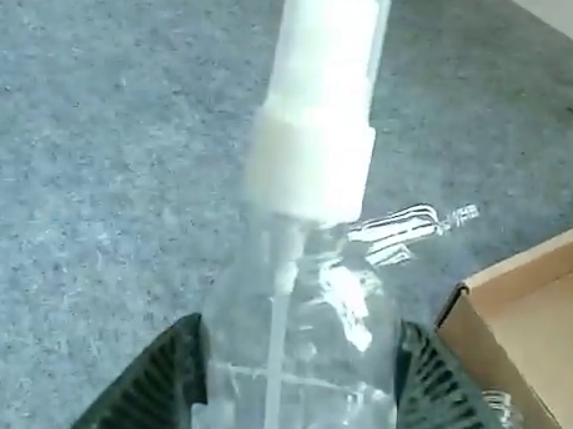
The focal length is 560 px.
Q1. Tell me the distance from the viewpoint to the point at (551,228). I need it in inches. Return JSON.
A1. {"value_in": 12.4}

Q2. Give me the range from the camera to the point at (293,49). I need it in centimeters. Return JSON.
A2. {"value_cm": 10.0}

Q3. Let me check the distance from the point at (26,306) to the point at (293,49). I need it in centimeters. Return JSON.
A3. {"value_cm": 21.5}

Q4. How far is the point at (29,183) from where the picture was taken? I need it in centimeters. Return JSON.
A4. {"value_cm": 31.0}

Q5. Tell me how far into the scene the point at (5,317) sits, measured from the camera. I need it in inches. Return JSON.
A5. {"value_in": 10.2}

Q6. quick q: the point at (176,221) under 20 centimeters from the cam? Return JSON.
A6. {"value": false}

